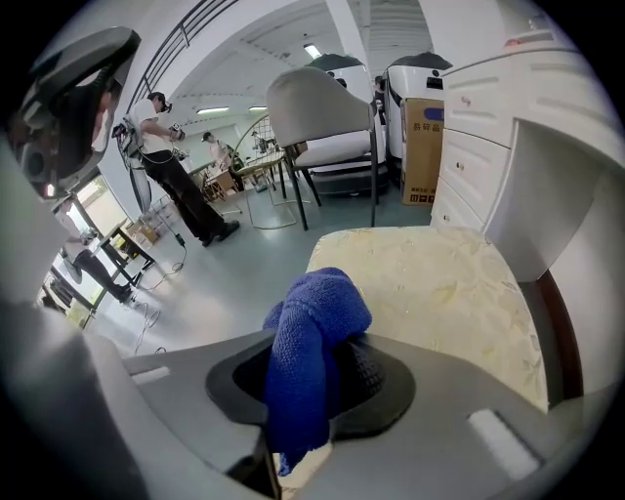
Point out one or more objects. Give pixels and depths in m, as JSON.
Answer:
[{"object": "cloth", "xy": [314, 326], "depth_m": 0.074}, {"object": "seat", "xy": [440, 279], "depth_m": 0.109}]

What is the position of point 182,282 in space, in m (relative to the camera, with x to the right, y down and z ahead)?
(-1.105, 0.240, 0.999)

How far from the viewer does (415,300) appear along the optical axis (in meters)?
0.11

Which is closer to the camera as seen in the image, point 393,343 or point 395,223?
point 393,343

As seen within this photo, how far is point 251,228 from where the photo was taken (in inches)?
50.59

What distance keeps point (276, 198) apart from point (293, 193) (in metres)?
0.21

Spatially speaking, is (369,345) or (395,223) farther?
(395,223)

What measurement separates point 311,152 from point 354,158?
250 mm

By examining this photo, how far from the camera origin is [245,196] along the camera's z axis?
7.116ft

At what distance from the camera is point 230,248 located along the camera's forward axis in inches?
44.44

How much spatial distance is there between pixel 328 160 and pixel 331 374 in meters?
0.78

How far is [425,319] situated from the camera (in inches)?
3.65

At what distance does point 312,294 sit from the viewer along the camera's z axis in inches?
3.34

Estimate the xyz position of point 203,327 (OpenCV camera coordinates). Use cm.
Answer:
(-60.7, 40.8, 66.2)

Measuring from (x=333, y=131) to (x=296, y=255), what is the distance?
0.64 metres

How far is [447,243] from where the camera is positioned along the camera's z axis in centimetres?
13.2

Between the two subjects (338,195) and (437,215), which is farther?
(338,195)

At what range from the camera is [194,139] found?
338.1cm
